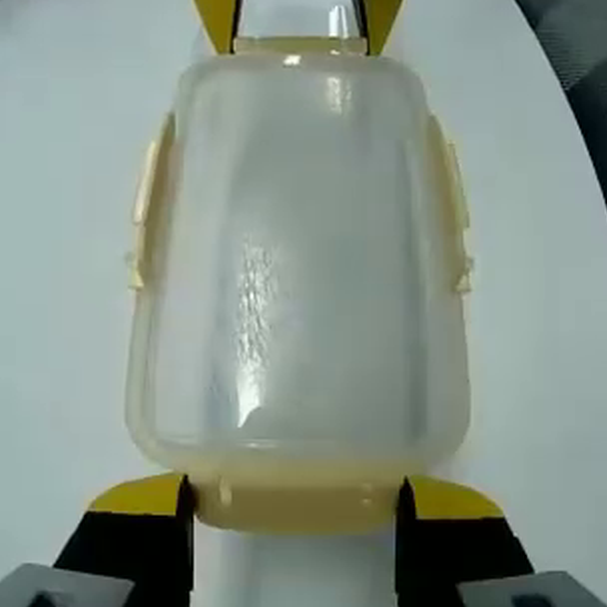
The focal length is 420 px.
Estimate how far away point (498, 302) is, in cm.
21.5
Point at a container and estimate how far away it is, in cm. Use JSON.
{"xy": [300, 266], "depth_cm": 13.3}
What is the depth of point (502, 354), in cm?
20.5
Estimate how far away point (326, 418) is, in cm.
11.9
